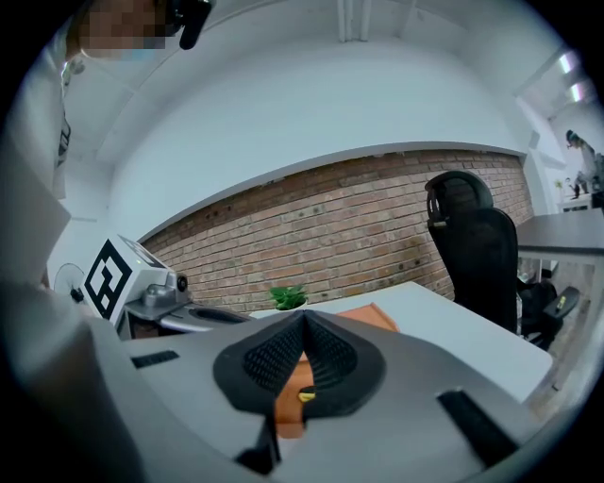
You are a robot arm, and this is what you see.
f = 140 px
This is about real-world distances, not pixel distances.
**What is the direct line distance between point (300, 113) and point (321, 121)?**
13.5 cm

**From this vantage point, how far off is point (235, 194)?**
82.7 cm

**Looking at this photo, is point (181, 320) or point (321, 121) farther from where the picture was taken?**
point (321, 121)

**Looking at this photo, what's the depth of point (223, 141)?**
70.5 cm

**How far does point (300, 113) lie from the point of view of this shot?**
64.0 cm

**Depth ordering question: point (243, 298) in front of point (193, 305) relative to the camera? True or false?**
false

